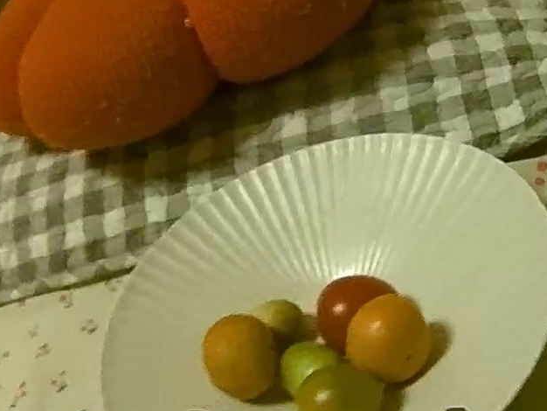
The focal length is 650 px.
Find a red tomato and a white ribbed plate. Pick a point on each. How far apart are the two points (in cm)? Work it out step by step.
Red tomato: pixel (354, 303), depth ≈ 28.3 cm
White ribbed plate: pixel (371, 206), depth ≈ 34.0 cm
Gap in the image plane ≈ 4.9 cm
Depth gap = 34.0 − 28.3 = 5.7 cm
Straight-line distance = √(gap in the image plane² + depth gap²) = √(4.9² + 5.7²) = 7.5 cm
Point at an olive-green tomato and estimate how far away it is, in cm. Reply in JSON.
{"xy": [341, 400], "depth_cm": 24.2}
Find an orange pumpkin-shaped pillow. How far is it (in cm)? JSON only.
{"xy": [197, 14], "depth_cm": 34.6}
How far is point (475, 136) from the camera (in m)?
0.340
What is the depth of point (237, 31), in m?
0.348
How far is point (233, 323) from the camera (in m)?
0.281
